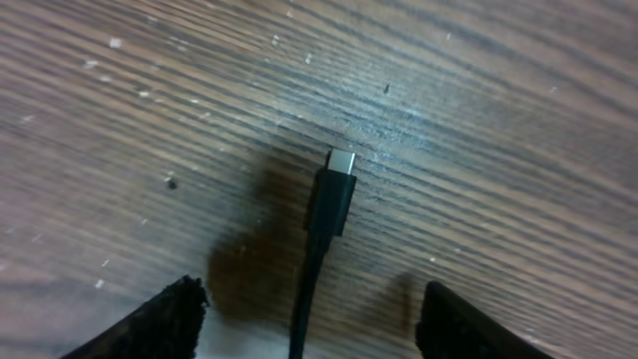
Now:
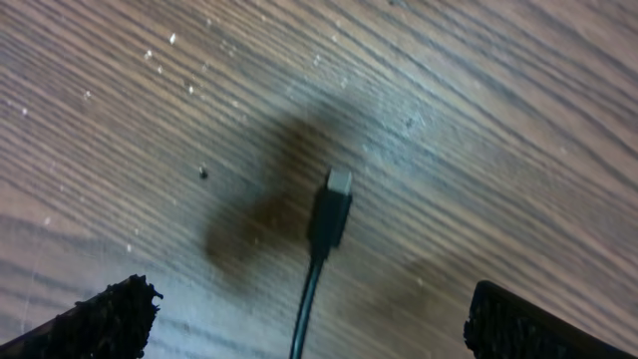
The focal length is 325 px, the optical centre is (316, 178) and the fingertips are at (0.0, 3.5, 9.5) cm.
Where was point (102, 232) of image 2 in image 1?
[64, 272]
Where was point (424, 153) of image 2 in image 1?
[407, 117]
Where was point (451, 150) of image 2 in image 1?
[435, 109]
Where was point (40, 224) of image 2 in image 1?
out of view
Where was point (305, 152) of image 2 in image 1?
[280, 139]
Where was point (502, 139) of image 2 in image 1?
[488, 88]
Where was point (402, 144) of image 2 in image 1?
[382, 112]
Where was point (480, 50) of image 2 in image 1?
[445, 1]
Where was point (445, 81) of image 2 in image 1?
[413, 39]
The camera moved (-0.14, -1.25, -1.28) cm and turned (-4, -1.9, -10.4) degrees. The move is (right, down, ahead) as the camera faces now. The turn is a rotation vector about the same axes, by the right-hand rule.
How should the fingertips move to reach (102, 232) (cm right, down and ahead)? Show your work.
Same point in image 1: (64, 272)
Lens distortion: small
Without the rotation = (64, 272) rotated by (4, 1.9, 10.4) degrees = (74, 202)
Parallax in y = 202 - 232 = -30 px
Pixels from centre = 202 - 178 = 24 px
Depth = (focal length · move down - pixels from centre · move ahead) / parallax = (325 · (-1.25) - 24 · (-1.28)) / (-30) = (-406.25 - (-30.72)) / (-30) = -375.53 / (-30) = 12.5 cm
Right of the camera = (x - centre x) · depth / focal length = (102 - 316) · 12.5 / 325 = -8.2 cm
Down from the camera = (y - centre y) · depth / focal length = (232 - 178) · 12.5 / 325 = 2.1 cm
From the fingertips = (right, down, depth) - fingertips = (-8.2, 2.1, 12.5) - (0.0, 3.5, 9.5) = (-8.2, -1.4, 3.0) cm
Between the fingers? no
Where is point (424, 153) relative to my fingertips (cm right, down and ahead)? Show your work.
Same point in image 1: (407, 117)
Lens distortion: small
Without the rotation = (407, 117) rotated by (4, 1.9, 10.4) degrees = (432, 112)
Parallax in y = 112 - 153 = -41 px
Pixels from centre = 112 - 178 = -66 px
Depth = (focal length · move down - pixels from centre · move ahead) / parallax = (325 · (-1.25) - (-66) · (-1.28)) / (-41) = (-406.25 - 84.48) / (-41) = -490.73 / (-41) = 12.0 cm
Right of the camera = (x - centre x) · depth / focal length = (424 - 316) · 12.0 / 325 = 4.0 cm
Down from the camera = (y - centre y) · depth / focal length = (153 - 178) · 12.0 / 325 = -0.9 cm
From the fingertips = (right, down, depth) - fingertips = (4.0, -0.9, 12.0) - (0.0, 3.5, 9.5) = (4.0, -4.4, 2.5) cm
Between the fingers? no
